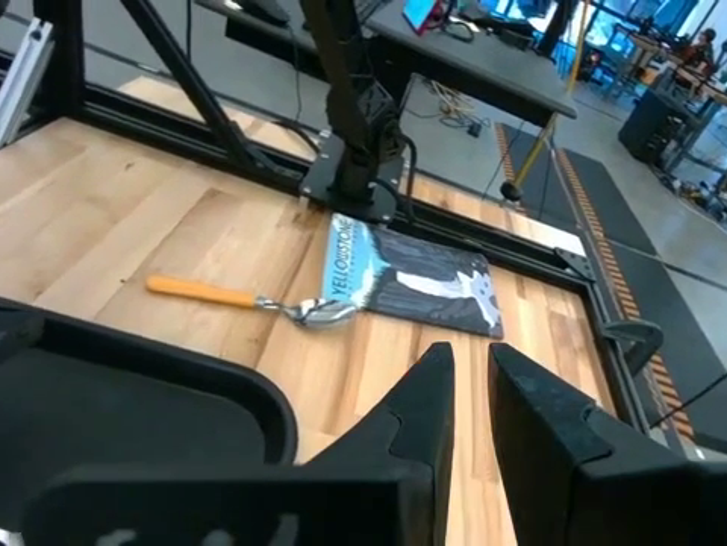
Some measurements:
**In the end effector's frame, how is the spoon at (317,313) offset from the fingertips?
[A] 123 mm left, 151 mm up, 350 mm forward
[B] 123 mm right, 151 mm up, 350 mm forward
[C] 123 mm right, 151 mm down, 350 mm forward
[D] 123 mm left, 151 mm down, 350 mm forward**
D

